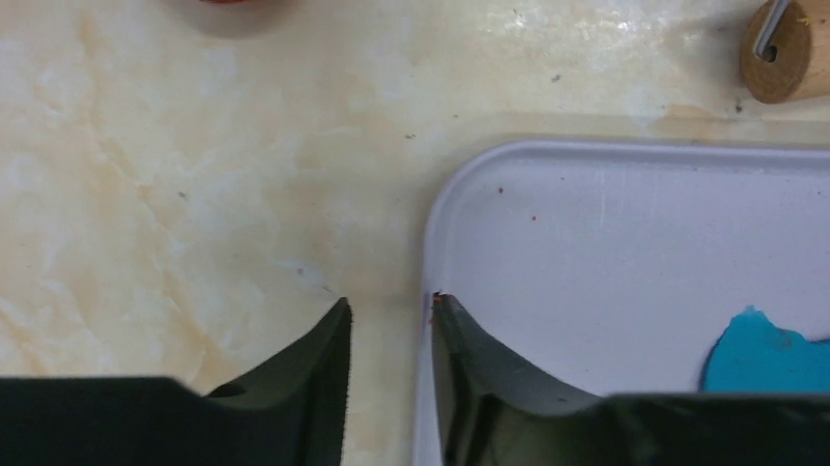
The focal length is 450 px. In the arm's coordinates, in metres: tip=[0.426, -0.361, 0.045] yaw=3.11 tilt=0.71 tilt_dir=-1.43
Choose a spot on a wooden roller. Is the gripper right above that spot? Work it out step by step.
Wooden roller: at (789, 78)
Going straight down, the gripper lands at: (407, 288)
Offset right in the image ~ 0.113 m
Offset up in the image ~ 0.072 m
Image right, in the arm's axes = (cos(yaw), sin(yaw)) = (cos(3.11), sin(3.11)) = (-1.000, 0.032)
Image up, in the arm's axes = (-sin(yaw), cos(yaw)) = (-0.032, -1.000)
Move = offset right * image right + offset up * image up = 0.113 * (-1.000, 0.032) + 0.072 * (-0.032, -1.000) = (-0.115, -0.068) m
New position = tip + move = (0.426, -0.361) + (-0.115, -0.068) = (0.311, -0.429) m
Distance to move = sqrt((-0.115)**2 + (-0.068)**2) = 0.134 m
Lined up (within 0.02 m)? 0.134 >= 0.02, so no
